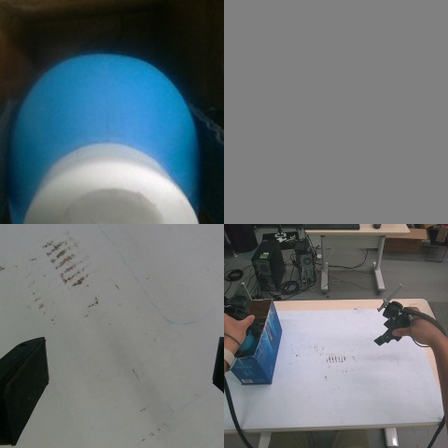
Prompt: What's the z-distance of the white end cap at (112, 216) from the camera?
1: 10.3 cm
2: 5.7 cm
3: 18.7 cm
4: 3.1 cm
Response: 2

Prompt: What depth would a depth sensor at the camera report for the point at (137, 186)?
1: 24.2 cm
2: 48.7 cm
3: 6.0 cm
4: 12.0 cm
Response: 3

Prompt: I need to know: is the point at (5, 162) nearer the camera than the point at (58, 8) is?
1: No
2: Yes
Response: 2

Prompt: Taking the point at (133, 211) as the reference, how far behind it is the point at (18, 134) in depth?
1: 11.1 cm
2: 5.7 cm
3: 3.0 cm
4: 1.5 cm
Response: 3

Prompt: How distant is the white end cap at (112, 216) from the point at (58, 8)?
1: 28.2 cm
2: 51.8 cm
3: 95.2 cm
4: 15.3 cm
Response: 4

Prompt: I'd like to know the distance between the point at (137, 186) and the point at (18, 134).
1: 4.2 cm
2: 2.6 cm
3: 6.6 cm
4: 1.7 cm
Response: 1

Prompt: Any idea how far the point at (133, 211) is from the point at (223, 115)?
1: 4.8 cm
2: 2.9 cm
3: 1.7 cm
Response: 1

Prompt: How far back from the lens is the point at (223, 115)?
1: 17.7 cm
2: 9.4 cm
Response: 2

